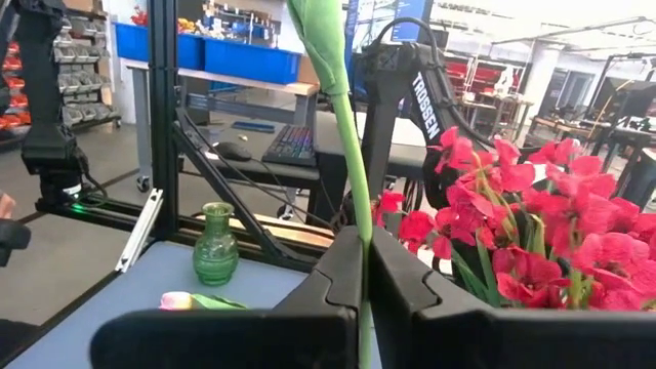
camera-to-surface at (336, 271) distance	73 millimeters
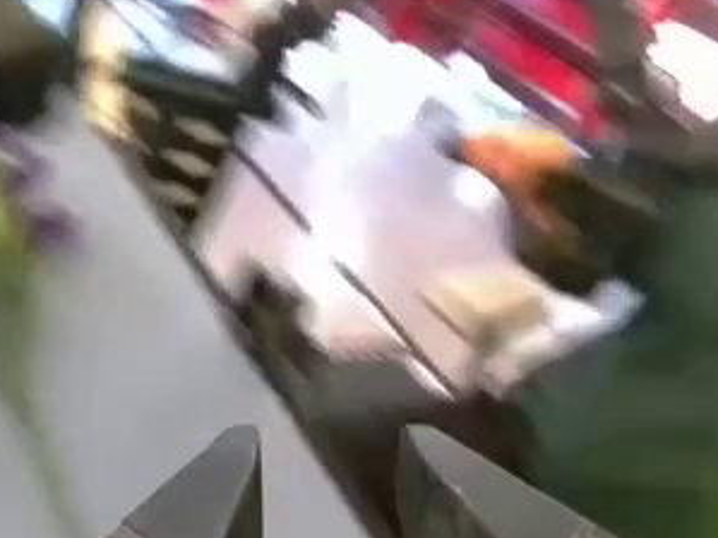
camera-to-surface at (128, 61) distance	865 millimeters
